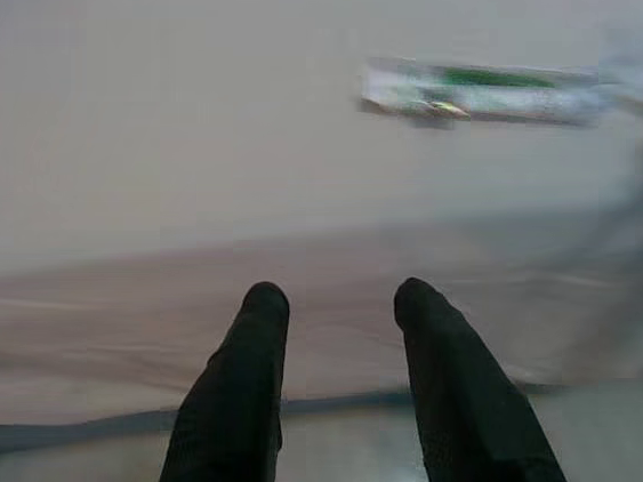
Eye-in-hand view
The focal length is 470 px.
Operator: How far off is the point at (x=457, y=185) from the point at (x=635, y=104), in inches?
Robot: ~4.7 in
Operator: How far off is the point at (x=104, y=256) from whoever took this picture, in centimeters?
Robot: ~23.2 cm
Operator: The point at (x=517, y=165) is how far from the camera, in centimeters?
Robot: ~25.3 cm
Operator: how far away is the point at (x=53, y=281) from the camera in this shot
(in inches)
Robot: ~9.1 in
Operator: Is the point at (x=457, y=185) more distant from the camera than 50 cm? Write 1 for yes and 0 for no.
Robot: 0
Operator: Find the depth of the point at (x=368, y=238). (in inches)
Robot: ~9.5 in
